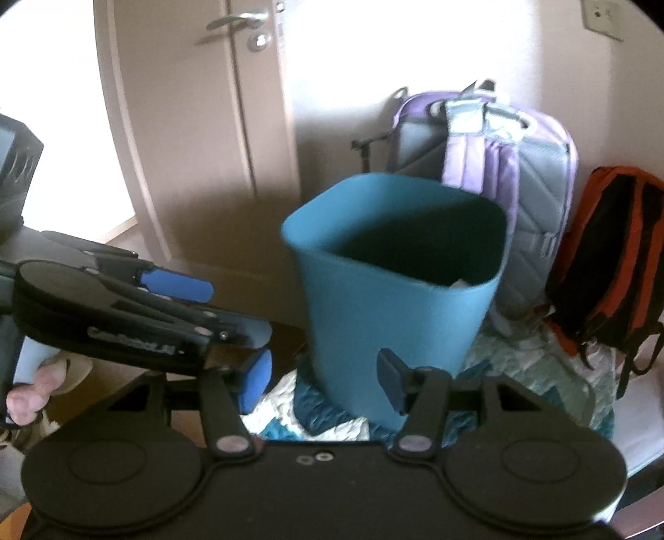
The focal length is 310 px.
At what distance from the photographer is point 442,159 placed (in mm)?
413

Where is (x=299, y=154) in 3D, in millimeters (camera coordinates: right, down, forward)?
(-72, -372, 818)

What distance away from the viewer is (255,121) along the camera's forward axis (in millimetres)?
690

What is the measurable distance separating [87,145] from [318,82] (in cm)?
195.1

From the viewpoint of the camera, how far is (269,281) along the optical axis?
1.04 m

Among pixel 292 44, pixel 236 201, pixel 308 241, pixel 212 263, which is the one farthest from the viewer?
pixel 212 263

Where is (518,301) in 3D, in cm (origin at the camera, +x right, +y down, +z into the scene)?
(36.3, 2.8, 50.0)

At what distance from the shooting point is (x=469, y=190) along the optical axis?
0.37m

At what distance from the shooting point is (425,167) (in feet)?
1.44

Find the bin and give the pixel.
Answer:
(399, 270)

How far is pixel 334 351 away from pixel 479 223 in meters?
0.25

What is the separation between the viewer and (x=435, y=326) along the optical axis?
24.8 cm

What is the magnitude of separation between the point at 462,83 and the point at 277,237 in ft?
2.14

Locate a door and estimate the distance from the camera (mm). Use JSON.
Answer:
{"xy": [187, 125], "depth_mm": 763}

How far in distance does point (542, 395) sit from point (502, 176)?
370mm

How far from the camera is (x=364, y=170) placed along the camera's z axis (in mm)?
655

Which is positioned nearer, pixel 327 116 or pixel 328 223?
pixel 328 223

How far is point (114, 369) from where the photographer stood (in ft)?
3.39

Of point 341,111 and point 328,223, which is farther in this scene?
point 341,111
